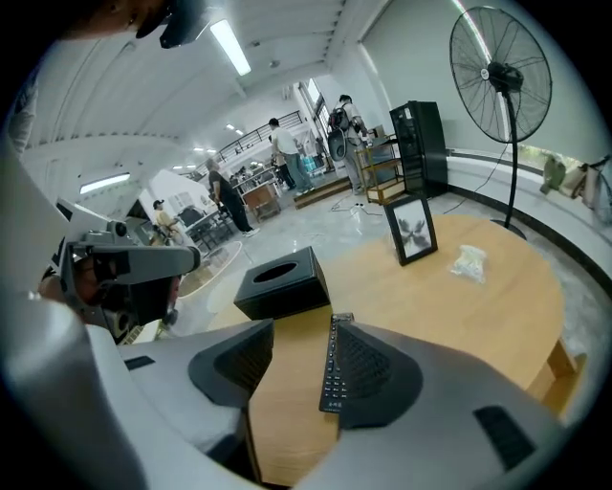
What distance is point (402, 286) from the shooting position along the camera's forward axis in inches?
11.06

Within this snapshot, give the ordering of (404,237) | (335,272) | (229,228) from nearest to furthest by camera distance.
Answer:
(404,237) → (335,272) → (229,228)

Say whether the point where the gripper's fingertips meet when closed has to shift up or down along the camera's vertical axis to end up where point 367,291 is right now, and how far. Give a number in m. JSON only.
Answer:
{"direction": "down", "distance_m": 0.048}

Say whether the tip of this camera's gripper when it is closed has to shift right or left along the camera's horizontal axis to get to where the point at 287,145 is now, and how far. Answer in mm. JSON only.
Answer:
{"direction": "left", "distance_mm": 386}

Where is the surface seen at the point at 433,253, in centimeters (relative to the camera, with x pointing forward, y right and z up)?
(30.6, 33.1, -1.4)

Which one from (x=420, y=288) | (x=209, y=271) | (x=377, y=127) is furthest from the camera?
(x=377, y=127)

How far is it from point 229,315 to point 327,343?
1.109 feet

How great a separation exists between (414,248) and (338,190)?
282.4 centimetres

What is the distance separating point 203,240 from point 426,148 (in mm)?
4410

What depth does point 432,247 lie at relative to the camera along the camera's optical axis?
0.973 ft

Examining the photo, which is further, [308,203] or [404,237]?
[308,203]

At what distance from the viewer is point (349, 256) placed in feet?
1.42

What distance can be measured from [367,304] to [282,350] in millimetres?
208

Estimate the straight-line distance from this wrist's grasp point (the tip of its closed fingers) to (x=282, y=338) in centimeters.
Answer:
24.4

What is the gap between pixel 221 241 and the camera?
11.469ft

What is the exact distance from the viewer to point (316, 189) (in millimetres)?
3056

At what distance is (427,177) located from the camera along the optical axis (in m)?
1.21

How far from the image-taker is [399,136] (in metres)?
1.24

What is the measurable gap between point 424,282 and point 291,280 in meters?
0.29

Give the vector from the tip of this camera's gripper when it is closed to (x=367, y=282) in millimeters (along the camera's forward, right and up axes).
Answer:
(224, 153, -32)

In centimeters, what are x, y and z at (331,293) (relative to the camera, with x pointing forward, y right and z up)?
(35.0, 5.9, -11.5)

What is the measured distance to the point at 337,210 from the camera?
2080 mm

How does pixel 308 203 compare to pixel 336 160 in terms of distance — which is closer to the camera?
pixel 336 160

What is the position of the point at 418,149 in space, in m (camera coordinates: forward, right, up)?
(1.099, 1.152, 1.025)

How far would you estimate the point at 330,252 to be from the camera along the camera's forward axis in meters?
1.31

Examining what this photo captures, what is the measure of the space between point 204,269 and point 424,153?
244.4 cm

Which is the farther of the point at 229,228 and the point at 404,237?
the point at 229,228
